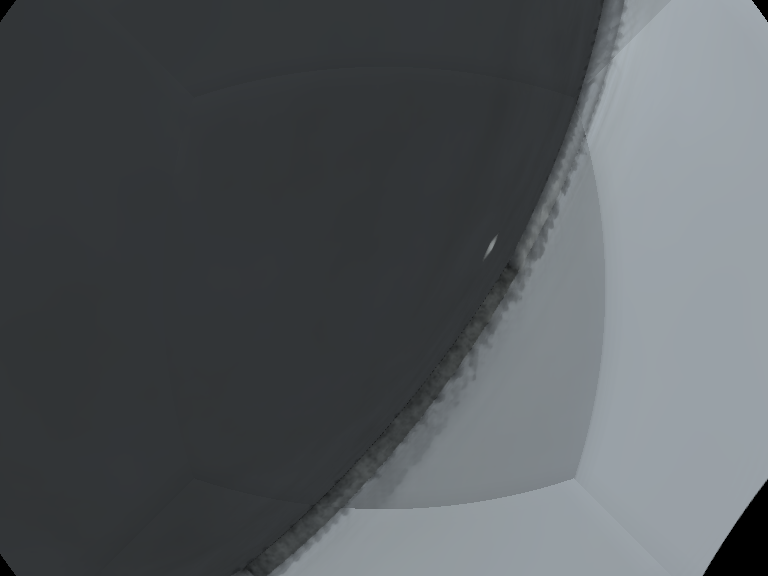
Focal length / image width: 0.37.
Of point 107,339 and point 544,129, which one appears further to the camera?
point 544,129

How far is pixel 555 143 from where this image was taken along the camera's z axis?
3.408ft

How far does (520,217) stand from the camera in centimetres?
116.9

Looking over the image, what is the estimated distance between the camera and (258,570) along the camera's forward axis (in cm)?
90.6

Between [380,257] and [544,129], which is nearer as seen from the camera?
[380,257]

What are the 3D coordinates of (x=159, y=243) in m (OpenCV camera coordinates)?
(-0.083, -0.016, 0.080)

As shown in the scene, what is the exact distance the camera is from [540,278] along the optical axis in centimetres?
17.8

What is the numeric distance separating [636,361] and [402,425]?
174.2 centimetres

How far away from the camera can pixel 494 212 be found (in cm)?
56.0

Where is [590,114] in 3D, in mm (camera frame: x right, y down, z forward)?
(1288, -1082, 1184)

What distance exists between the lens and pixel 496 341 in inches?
9.12

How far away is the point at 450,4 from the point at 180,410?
30.5 centimetres

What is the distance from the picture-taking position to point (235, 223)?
107 millimetres

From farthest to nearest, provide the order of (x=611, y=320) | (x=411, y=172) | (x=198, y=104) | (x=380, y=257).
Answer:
(x=380, y=257)
(x=411, y=172)
(x=198, y=104)
(x=611, y=320)

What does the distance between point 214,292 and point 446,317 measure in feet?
2.408

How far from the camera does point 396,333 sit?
42.6 centimetres

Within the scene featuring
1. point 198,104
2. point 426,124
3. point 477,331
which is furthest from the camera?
point 477,331

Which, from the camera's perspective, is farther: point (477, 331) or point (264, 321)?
point (477, 331)

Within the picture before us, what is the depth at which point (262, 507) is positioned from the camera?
0.396m

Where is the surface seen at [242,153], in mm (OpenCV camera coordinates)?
(-55, -52, 91)

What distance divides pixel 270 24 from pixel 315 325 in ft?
0.635

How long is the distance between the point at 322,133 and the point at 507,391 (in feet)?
0.425

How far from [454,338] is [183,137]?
1.684 meters
